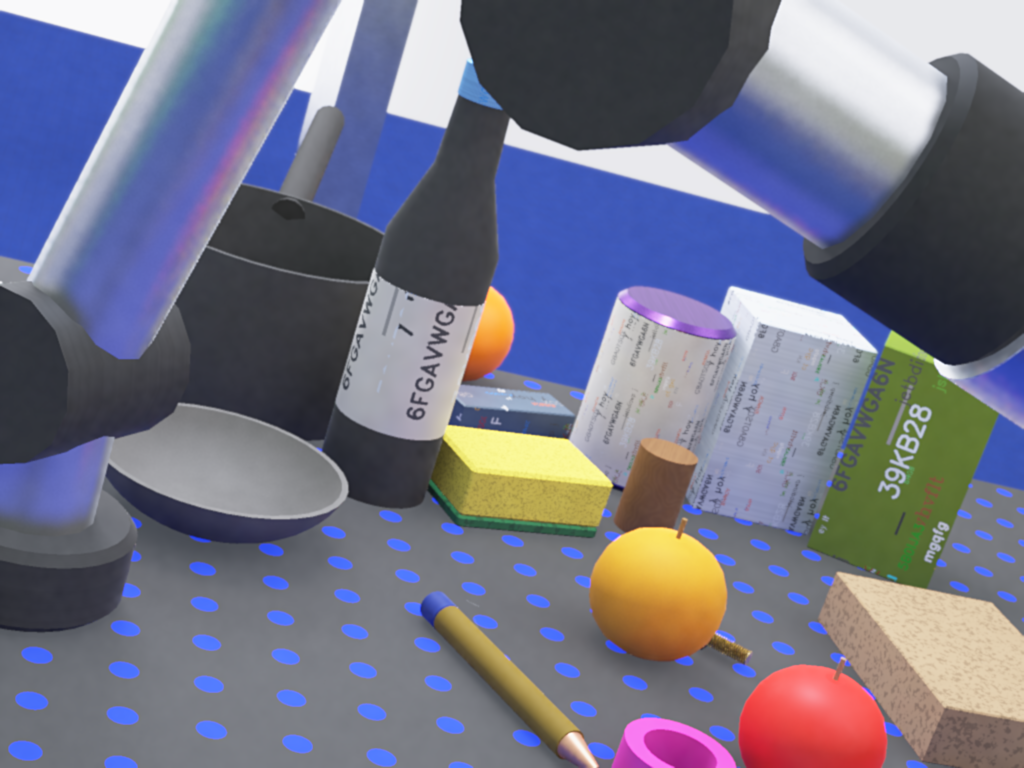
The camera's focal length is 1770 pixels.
pixel (393, 522) distance to camera	90.7 centimetres.
depth of the box near (511, 412)	107.0 centimetres.
camera range to the sponge near (517, 483)	93.1 centimetres.
viewer distance to the cylinder near (655, 486)	98.0 centimetres.
distance the marker near (507, 681) to the sponge near (517, 483)	19.1 centimetres.
the box near (511, 412) distance from the cylinder near (655, 486)	12.7 centimetres.
pixel (983, 448)–pixel (479, 305) distance	31.8 centimetres.
distance between pixel (765, 398) and pixel (495, 148)	25.8 centimetres.
